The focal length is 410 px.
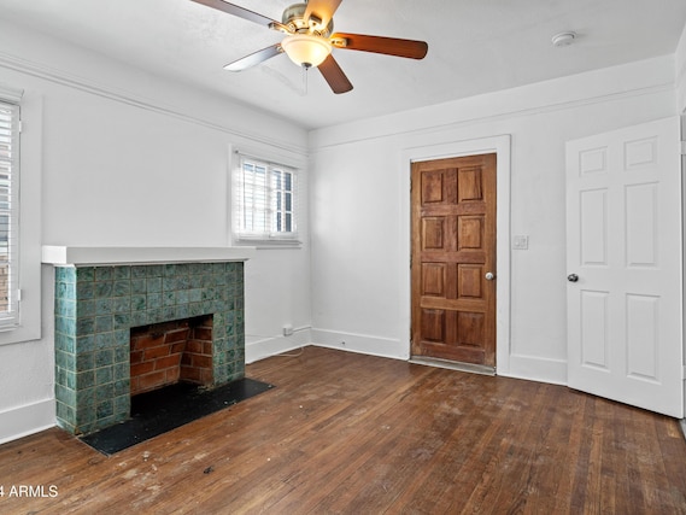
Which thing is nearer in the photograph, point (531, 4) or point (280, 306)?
point (531, 4)

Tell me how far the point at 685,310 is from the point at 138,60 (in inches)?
169

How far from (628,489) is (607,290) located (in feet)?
5.06

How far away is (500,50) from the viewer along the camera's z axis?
9.75ft

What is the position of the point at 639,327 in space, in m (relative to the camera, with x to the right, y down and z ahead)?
(2.13, 0.50, 2.90)

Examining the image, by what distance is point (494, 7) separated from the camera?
244cm

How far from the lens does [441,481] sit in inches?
81.3

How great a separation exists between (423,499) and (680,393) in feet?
6.71

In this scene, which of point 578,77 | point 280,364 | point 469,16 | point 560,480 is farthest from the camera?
point 280,364

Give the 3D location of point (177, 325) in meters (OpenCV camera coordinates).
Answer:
(-1.39, 0.57, 3.55)

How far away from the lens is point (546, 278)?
11.6ft

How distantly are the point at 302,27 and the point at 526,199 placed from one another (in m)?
2.55

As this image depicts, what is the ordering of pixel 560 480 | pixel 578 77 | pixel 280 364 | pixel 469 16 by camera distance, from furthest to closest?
pixel 280 364 → pixel 578 77 → pixel 469 16 → pixel 560 480

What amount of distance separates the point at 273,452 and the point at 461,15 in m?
2.85

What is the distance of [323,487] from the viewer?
2047 millimetres

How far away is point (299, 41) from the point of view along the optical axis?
78.9 inches

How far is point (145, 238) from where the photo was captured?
338 cm

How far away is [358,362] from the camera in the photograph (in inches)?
167

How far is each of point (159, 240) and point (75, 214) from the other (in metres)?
0.66

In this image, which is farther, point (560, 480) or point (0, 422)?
point (0, 422)

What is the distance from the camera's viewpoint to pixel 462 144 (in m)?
3.97

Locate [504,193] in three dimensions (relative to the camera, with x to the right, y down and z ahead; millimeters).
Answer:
(1483, -584, 3745)

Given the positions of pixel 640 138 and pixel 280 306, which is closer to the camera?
pixel 640 138
